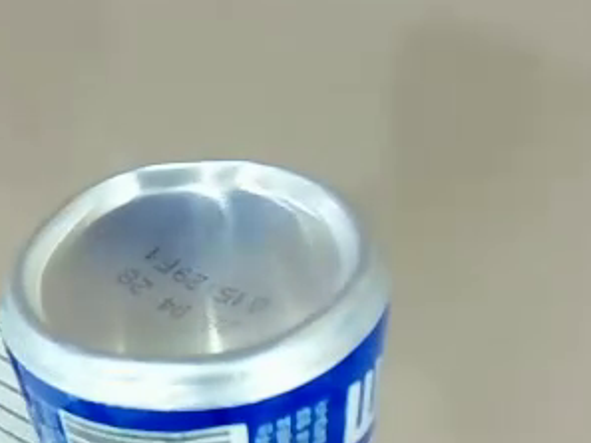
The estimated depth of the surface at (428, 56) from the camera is 209 mm.
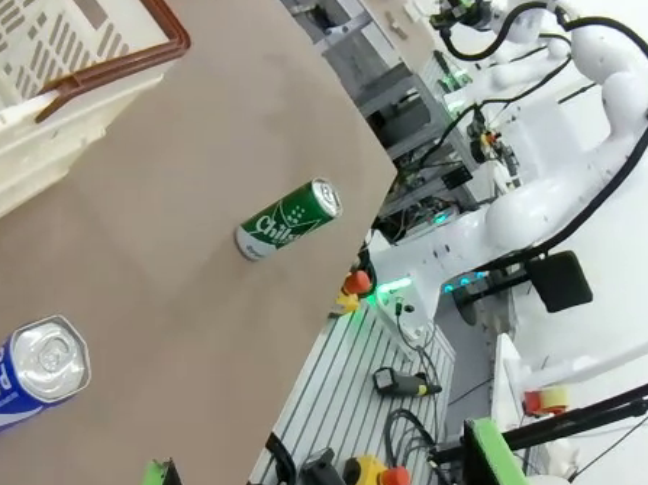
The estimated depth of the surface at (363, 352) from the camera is 1026 mm.
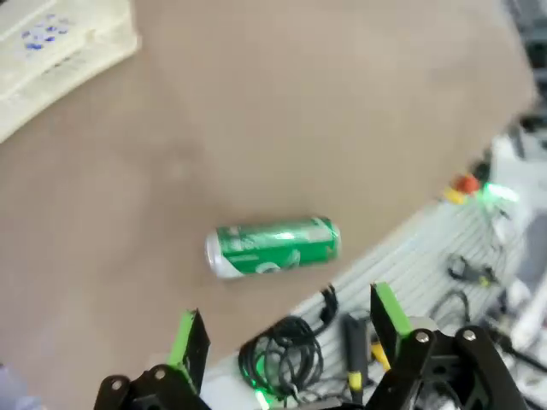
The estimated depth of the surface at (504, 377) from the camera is 68 mm.
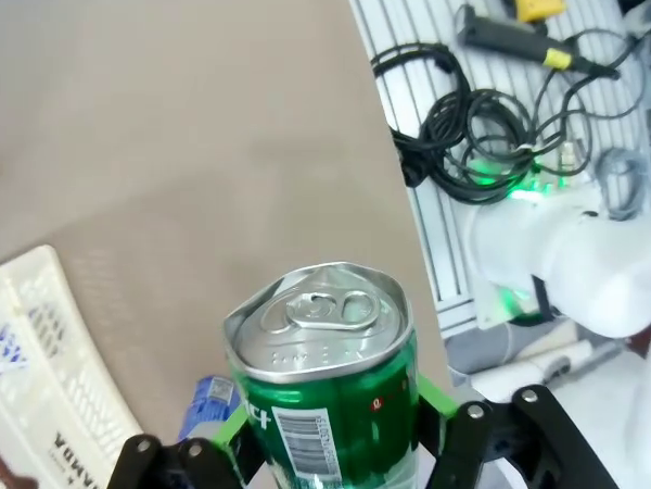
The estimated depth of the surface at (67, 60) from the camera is 315 mm.
